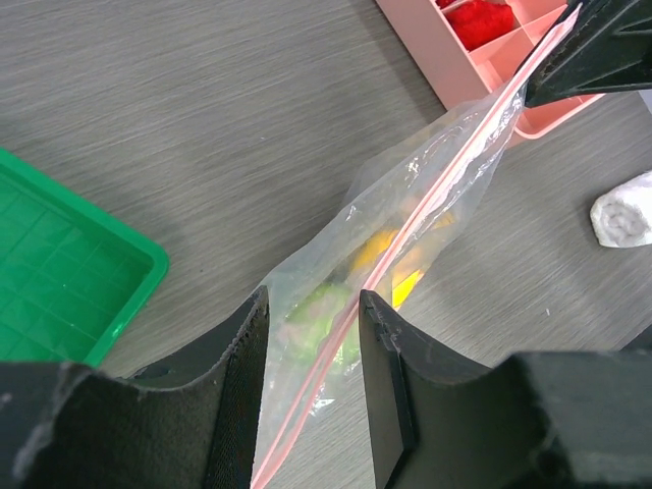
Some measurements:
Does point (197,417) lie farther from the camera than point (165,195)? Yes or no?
No
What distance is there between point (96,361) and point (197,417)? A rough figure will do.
~30 cm
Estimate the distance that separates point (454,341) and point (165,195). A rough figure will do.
~35 cm
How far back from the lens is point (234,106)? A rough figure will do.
~44 cm
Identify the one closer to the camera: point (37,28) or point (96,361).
Point (96,361)
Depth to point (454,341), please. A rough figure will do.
~46 cm
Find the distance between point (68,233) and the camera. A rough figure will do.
~37 cm
